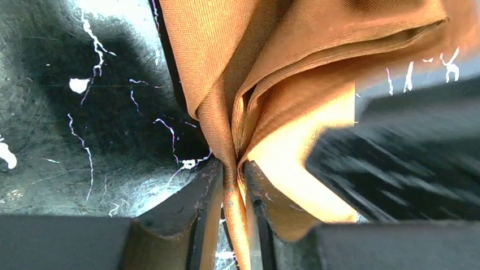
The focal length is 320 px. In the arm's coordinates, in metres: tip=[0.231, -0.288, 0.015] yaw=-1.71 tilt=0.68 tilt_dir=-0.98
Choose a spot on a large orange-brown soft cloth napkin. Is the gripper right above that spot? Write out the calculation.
Large orange-brown soft cloth napkin: pixel (284, 18)
Going straight down, the gripper lands at: (231, 167)
Offset right in the image ≈ 0.018 m
Offset up in the image ≈ 0.067 m
Image right, in the arm's axes = (cos(yaw), sin(yaw)) = (cos(-1.71), sin(-1.71)) = (-0.139, -0.990)
Image up, in the arm's axes = (-sin(yaw), cos(yaw)) = (0.990, -0.139)
Move = offset right × image right + offset up × image up = 0.018 × (-0.139, -0.990) + 0.067 × (0.990, -0.139) = (0.064, -0.027) m
Target = tip + move = (0.231, -0.288) + (0.064, -0.027) = (0.295, -0.315) m
Distance to move = √(0.064² + (-0.027)²) = 0.069 m
Lined up (within 0.02 m)? 0.069 ≥ 0.02, so no
